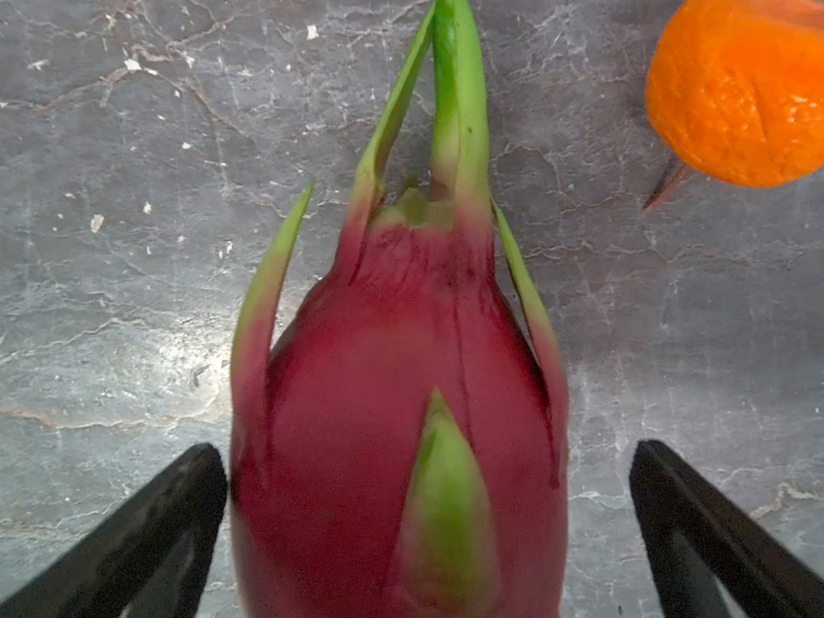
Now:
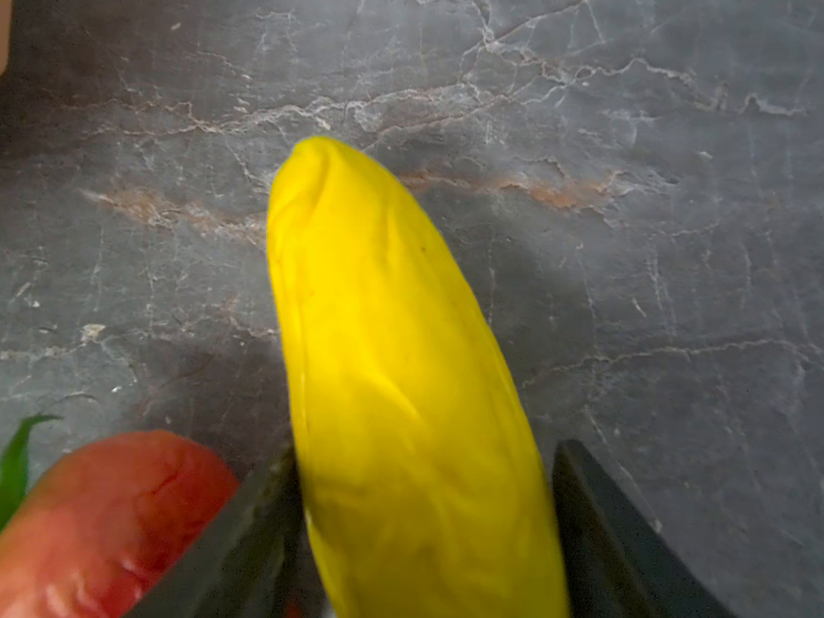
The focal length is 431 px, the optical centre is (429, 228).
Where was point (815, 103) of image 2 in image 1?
out of view
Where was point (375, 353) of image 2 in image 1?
out of view
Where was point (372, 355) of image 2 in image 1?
out of view
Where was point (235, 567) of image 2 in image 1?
on the gripper
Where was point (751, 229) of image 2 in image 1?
out of view
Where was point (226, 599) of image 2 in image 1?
on the gripper
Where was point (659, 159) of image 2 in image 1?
out of view
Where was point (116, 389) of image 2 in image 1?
out of view
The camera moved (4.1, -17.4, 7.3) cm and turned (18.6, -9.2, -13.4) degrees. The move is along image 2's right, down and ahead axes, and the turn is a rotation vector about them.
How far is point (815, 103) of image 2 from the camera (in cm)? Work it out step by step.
Same point in image 1: out of view, so can't triangulate
Estimated depth ≈ 12.6 cm
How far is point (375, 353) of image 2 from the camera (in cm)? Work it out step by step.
Same point in image 1: out of view, so can't triangulate
Estimated depth ≈ 7.9 cm
